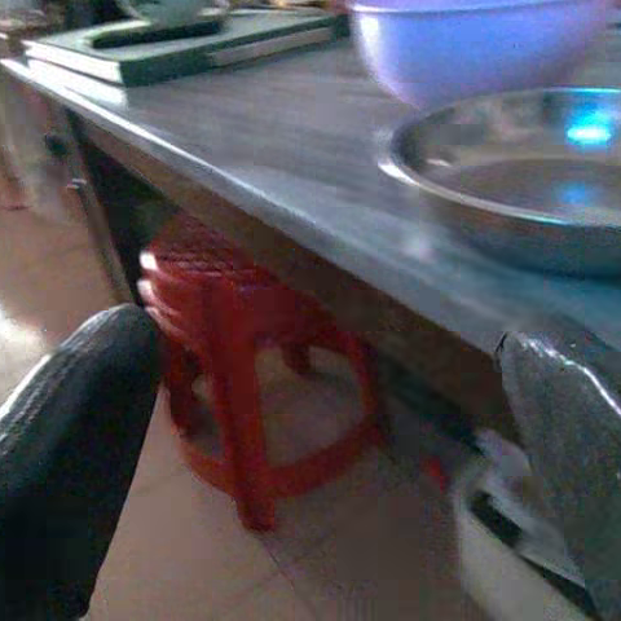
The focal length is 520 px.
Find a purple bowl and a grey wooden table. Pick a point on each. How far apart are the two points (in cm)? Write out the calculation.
Purple bowl: pixel (463, 44), depth ≈ 24.4 cm
Grey wooden table: pixel (308, 183), depth ≈ 24.7 cm
Offset in the image plane ≈ 9.7 cm
Depth offset = 24.7 - 24.4 = 0.3 cm
Distance = sqrt(offset in the image plane^2 + depth offset^2) = sqrt(9.7^2 + 0.3^2) = 9.7 cm
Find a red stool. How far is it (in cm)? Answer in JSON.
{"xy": [251, 375], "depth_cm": 68.9}
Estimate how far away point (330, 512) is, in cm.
87.2
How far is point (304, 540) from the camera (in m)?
0.844
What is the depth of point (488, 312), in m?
0.154
